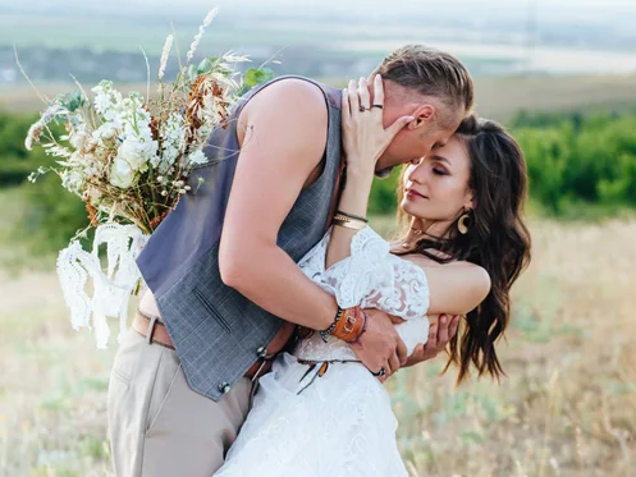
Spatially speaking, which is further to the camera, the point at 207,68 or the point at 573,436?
the point at 573,436

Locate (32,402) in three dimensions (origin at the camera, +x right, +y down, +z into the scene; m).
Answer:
(-2.28, 1.31, 7.92)

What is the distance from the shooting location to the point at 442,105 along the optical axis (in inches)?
142

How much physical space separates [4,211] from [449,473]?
26875 millimetres

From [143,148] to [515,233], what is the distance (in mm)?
1808

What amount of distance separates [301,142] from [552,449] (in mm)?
4293

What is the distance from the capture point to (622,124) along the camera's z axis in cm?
2734

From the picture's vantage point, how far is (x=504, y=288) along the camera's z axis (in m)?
4.49

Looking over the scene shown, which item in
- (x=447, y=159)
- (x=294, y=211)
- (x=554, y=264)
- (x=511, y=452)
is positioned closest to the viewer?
(x=294, y=211)

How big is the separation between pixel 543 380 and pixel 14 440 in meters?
4.19

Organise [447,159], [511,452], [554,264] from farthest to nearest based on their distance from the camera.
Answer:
[554,264], [511,452], [447,159]

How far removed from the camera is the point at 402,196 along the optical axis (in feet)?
15.1

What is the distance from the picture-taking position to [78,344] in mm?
10239

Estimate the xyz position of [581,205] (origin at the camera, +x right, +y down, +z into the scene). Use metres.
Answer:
(6.51, -0.82, 24.47)

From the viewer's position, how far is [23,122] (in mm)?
33295

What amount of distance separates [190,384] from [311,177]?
0.84m

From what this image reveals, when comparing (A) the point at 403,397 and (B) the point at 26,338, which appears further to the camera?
(B) the point at 26,338

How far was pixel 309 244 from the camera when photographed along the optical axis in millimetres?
3617

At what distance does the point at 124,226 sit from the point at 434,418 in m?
4.11

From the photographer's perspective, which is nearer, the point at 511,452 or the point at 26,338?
the point at 511,452

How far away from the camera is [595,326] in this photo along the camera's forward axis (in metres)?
9.96

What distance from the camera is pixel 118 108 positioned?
11.4 feet

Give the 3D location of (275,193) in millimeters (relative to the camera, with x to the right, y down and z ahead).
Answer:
(-135, -143, 3155)
